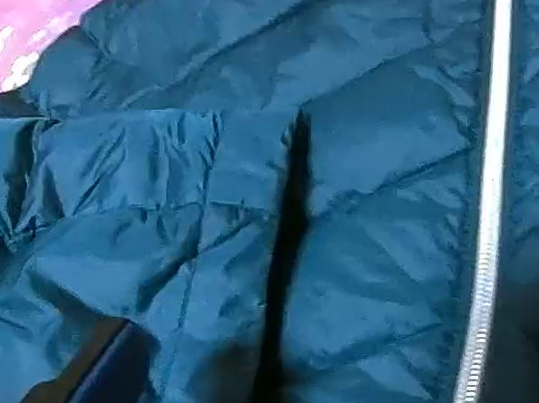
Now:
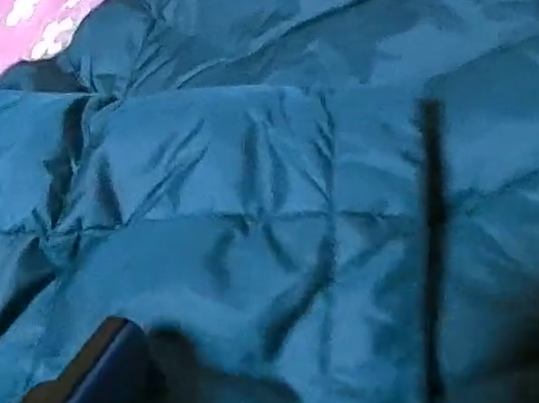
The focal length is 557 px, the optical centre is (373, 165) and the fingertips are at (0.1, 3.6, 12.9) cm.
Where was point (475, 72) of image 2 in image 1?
[361, 86]
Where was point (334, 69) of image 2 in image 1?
[243, 91]
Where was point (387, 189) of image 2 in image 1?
[250, 188]
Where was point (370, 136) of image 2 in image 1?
[243, 148]
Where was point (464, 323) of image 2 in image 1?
[341, 310]
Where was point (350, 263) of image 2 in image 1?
[212, 242]
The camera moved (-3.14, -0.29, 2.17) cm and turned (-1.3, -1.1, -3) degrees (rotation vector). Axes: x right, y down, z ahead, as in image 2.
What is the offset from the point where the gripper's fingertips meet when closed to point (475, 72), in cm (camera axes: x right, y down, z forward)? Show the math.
In image 1: (361, 86)
Lens distortion: small
Without the rotation = (361, 86) rotated by (1.3, 1.1, 3) degrees = (376, 73)
Shift in x = 376 - 475 = -99 px
Pixels from centre = 376 - 373 = 3 px
Depth = (focal length * move right - pixels from centre * move ahead) / shift = (557 * (-3.14) - 3 * 2.17) / (-99) = (-1748.98 - 6.51) / (-99) = -1755.49 / (-99) = 17.7 cm
Right of the camera = (x - centre x) * depth / focal length = (475 - 373) * 17.7 / 557 = 3.2 cm
Down from the camera = (y - centre y) * depth / focal length = (72 - 165) * 17.7 / 557 = -3.0 cm
Offset = (right, down, depth) - fingertips = (3.2, -3.0, 17.7) - (0.1, 3.6, 12.9) = (3.1, -6.6, 4.8) cm
Between the fingers? no
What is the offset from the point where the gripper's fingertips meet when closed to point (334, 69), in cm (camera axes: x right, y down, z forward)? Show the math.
In image 1: (243, 91)
Lens distortion: small
Without the rotation = (243, 91) rotated by (1.3, 1.1, 3) degrees = (258, 72)
Shift in x = 258 - 334 = -76 px
Pixels from centre = 258 - 373 = -115 px
Depth = (focal length * move right - pixels from centre * move ahead) / shift = (557 * (-3.14) - (-115) * 2.17) / (-76) = (-1748.98 - (-249.55)) / (-76) = -1499.43 / (-76) = 19.7 cm
Right of the camera = (x - centre x) * depth / focal length = (334 - 373) * 19.7 / 557 = -1.4 cm
Down from the camera = (y - centre y) * depth / focal length = (69 - 165) * 19.7 / 557 = -3.4 cm
Offset = (right, down, depth) - fingertips = (-1.4, -3.4, 19.7) - (0.1, 3.6, 12.9) = (-1.5, -7.0, 6.8) cm
Between the fingers? no
